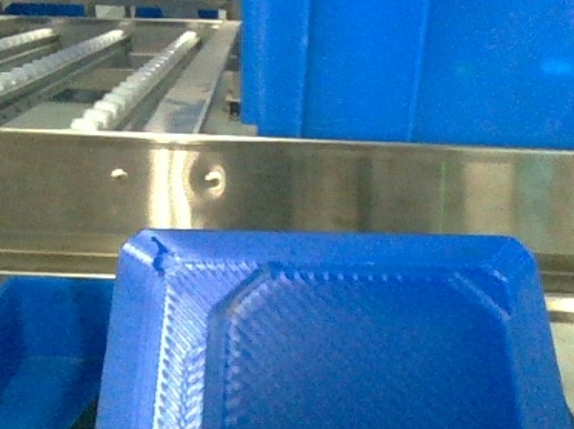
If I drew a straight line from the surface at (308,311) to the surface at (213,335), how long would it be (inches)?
approximately 0.4 inches
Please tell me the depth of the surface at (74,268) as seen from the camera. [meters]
approximately 0.393 meters
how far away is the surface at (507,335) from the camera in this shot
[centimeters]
approximately 6.4 centimeters
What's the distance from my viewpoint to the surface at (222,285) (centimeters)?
approximately 7.0 centimeters
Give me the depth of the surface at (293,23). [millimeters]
approximately 346 millimeters
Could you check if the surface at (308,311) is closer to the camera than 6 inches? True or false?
true
